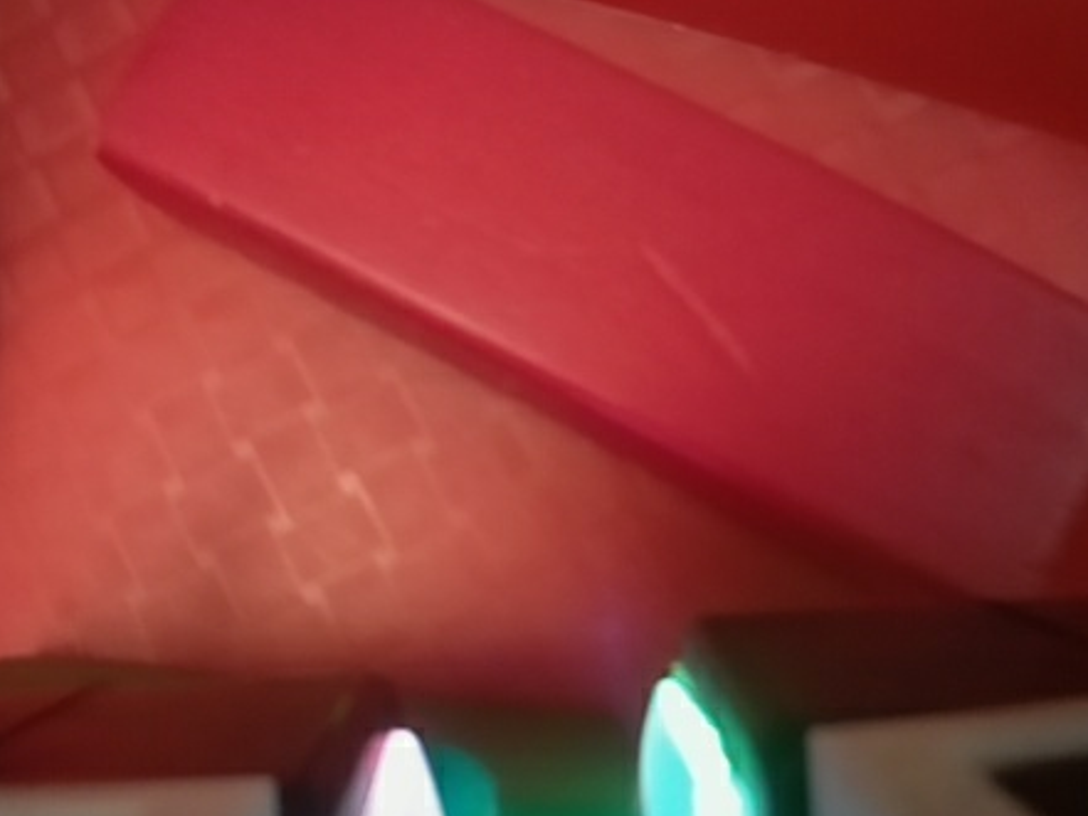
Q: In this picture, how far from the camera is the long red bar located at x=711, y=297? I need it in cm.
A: 6.8
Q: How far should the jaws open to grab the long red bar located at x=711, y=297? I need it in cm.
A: 2.8
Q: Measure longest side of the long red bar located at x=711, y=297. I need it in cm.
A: 9.0
